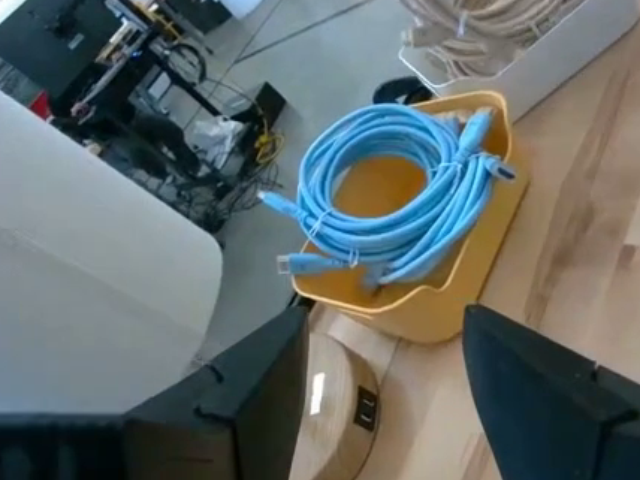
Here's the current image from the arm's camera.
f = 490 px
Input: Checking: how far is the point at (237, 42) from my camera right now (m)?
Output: About 4.390 m
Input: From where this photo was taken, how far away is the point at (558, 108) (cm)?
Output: About 42.6 cm
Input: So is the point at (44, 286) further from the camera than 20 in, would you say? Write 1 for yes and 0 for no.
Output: 0
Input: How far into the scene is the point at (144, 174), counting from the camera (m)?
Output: About 3.185 m
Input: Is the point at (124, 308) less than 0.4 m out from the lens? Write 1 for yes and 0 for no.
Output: 1
